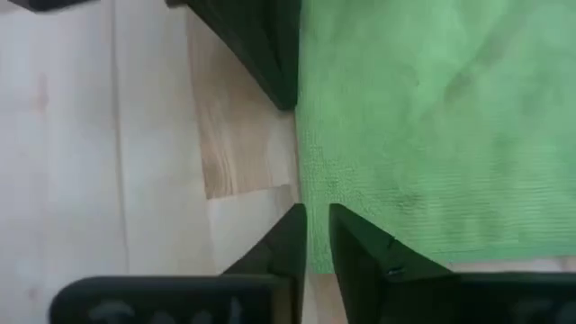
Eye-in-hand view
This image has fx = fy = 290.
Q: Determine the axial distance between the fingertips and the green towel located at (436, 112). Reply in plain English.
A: Only counting the approach direction, the green towel located at (436, 112) is forward of the fingertip plane by 2.1 inches.
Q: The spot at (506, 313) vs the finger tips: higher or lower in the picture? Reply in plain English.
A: The spot at (506, 313) is lower in the picture.
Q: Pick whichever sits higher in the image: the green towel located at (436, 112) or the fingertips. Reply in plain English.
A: The green towel located at (436, 112) is higher in the image.
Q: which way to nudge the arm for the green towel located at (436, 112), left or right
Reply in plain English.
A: The green towel located at (436, 112) is positioned to the gripper's right.
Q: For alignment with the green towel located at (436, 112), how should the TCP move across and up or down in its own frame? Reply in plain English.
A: Aligning the claw with the green towel located at (436, 112) in the tool frame takes 2.6 inches right and 1.1 inches up.
